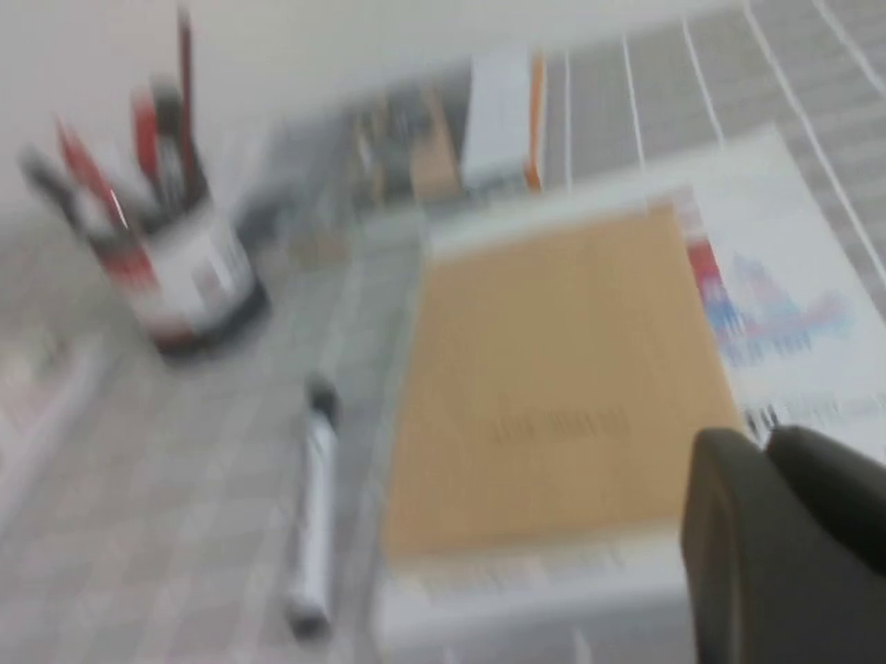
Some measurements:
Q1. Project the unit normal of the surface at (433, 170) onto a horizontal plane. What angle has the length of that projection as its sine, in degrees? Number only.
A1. 2

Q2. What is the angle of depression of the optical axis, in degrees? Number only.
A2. 34

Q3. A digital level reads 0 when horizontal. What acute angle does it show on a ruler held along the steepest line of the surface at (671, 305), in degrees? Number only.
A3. 6

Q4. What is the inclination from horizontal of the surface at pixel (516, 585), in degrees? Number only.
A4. 9

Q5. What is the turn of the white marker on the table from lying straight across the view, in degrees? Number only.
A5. 86

